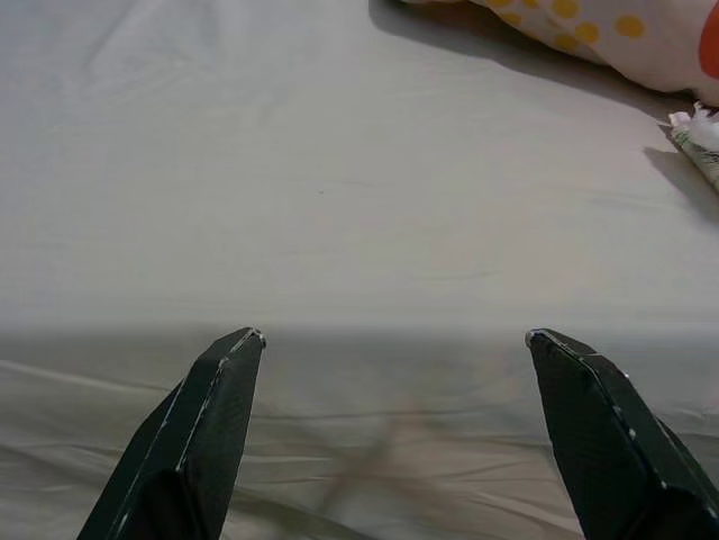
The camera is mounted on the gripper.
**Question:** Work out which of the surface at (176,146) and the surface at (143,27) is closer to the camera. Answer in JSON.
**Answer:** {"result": "surface at (176,146)"}

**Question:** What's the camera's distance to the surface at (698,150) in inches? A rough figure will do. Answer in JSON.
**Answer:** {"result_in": 11}

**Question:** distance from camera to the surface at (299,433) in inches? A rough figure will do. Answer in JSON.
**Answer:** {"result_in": 9}

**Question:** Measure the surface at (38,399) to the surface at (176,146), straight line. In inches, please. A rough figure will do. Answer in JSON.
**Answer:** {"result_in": 6}

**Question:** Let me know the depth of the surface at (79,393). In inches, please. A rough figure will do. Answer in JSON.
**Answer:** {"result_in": 8}

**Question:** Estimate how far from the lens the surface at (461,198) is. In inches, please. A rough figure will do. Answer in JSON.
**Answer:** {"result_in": 10}

